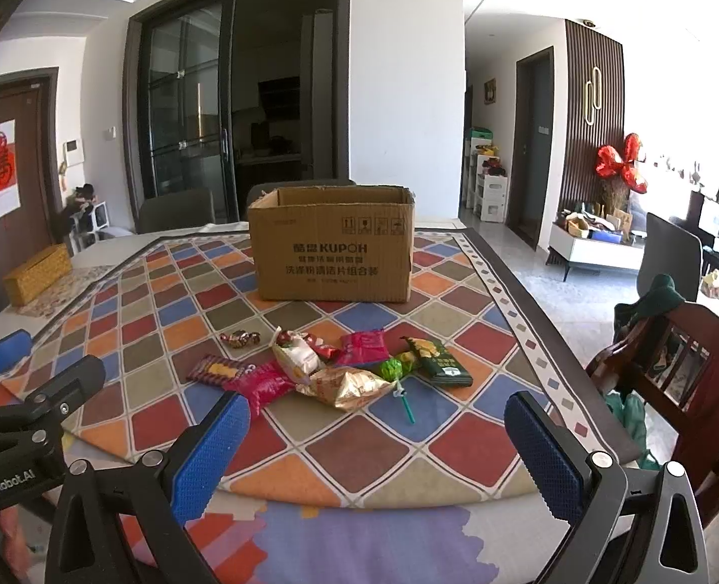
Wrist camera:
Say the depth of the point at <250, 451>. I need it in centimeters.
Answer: Maybe 23.7 cm.
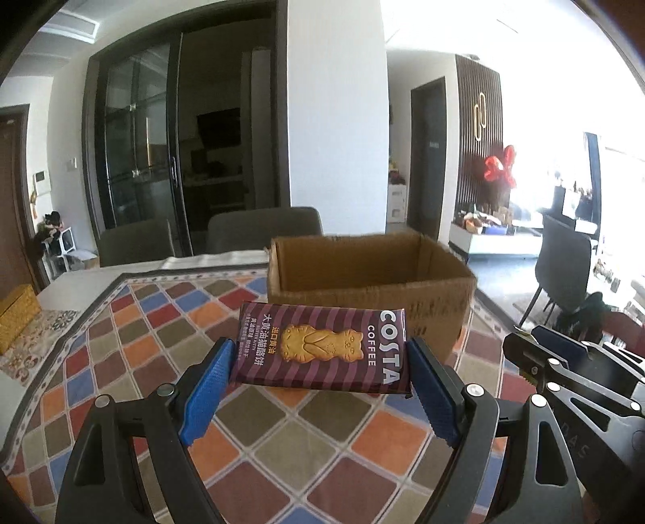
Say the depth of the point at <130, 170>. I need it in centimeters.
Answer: Maybe 126.3 cm.
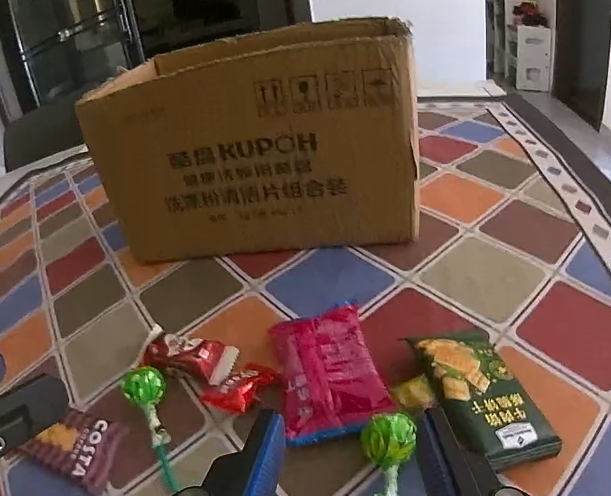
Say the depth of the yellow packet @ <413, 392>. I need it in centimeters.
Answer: Maybe 18.1 cm.
